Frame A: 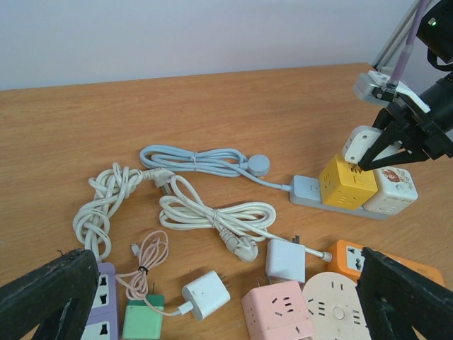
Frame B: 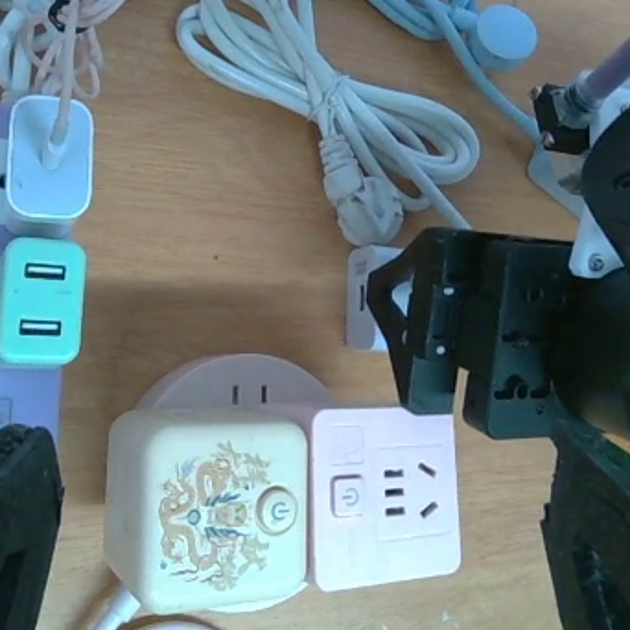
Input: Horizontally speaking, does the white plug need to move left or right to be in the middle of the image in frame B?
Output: right
